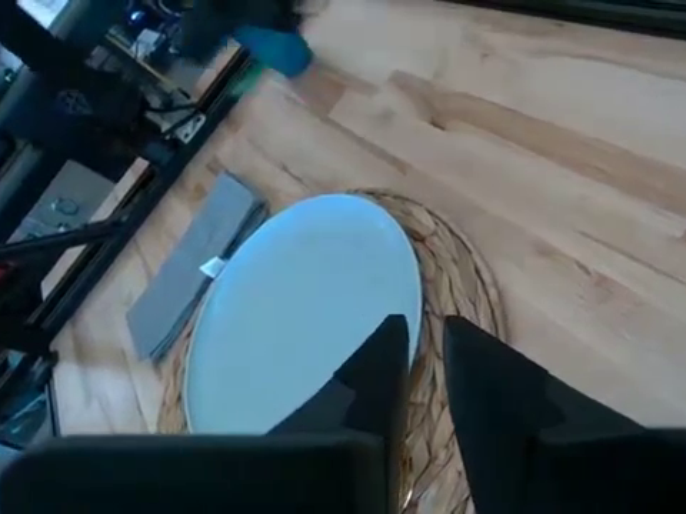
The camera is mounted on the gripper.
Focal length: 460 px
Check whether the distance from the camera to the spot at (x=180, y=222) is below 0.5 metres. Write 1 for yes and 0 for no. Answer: 0
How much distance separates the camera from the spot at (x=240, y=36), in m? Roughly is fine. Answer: 0.60
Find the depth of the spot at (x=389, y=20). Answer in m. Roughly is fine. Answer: 0.57
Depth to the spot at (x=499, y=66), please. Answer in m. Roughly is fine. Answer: 0.43
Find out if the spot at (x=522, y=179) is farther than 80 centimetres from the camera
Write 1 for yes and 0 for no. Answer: 0
